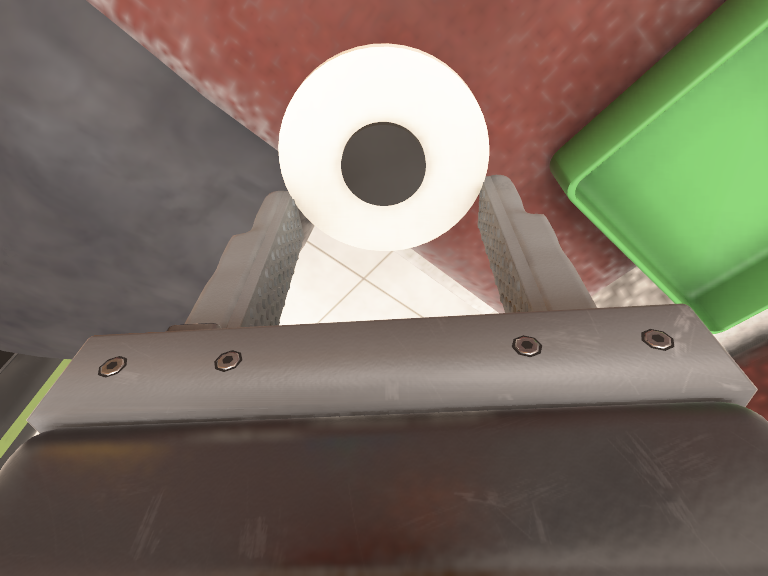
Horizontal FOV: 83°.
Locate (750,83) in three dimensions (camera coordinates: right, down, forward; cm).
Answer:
(15.9, -8.9, 18.8)

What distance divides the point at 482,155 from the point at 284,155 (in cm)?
6.6

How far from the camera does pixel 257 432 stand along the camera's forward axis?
0.204 feet

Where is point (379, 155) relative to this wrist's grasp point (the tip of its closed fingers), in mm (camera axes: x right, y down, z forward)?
(-3, -13, -20)

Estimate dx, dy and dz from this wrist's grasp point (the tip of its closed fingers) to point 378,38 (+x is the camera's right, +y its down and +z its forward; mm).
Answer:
(-4, -75, 21)

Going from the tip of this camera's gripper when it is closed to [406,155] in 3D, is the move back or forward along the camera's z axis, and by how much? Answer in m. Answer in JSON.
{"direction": "back", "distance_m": 0.021}

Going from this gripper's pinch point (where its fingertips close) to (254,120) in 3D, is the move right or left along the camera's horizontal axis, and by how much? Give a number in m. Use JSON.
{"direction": "left", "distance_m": 0.065}

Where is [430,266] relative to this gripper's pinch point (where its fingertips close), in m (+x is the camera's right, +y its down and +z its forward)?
(0.041, 0.010, 0.231)

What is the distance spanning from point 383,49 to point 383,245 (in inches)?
2.63

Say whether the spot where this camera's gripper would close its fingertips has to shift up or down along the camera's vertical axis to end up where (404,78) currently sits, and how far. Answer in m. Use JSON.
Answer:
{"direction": "up", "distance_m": 0.032}

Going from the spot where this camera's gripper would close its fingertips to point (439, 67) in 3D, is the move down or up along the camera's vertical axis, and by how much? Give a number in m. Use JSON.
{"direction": "up", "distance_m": 0.035}

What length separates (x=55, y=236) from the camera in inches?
9.83

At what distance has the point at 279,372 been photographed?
71mm

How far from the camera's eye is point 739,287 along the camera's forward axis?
9.60 inches

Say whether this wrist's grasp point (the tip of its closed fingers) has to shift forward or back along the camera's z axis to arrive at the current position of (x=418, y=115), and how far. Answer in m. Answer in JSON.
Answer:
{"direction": "back", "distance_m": 0.026}

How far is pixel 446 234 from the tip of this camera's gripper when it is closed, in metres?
0.090

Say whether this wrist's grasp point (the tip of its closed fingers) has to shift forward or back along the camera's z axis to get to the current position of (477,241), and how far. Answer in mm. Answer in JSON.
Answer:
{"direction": "forward", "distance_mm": 84}

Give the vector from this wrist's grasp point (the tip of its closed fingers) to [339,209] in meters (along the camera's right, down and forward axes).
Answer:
(-0.018, 0.001, -0.005)

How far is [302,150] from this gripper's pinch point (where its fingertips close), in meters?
0.037
